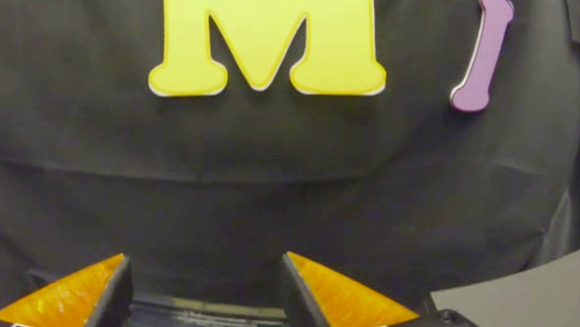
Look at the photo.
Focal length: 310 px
| true distance the spot at pixel <240, 147> to the spot at pixel <19, 11> | 0.458 meters |
| camera depth of the spot at pixel <405, 91> | 0.481 meters |
| distance the spot at pixel <46, 3> to the spot at pixel <457, 277> | 1.155 meters |
| camera depth of the spot at pixel <160, 30> | 0.371 meters |
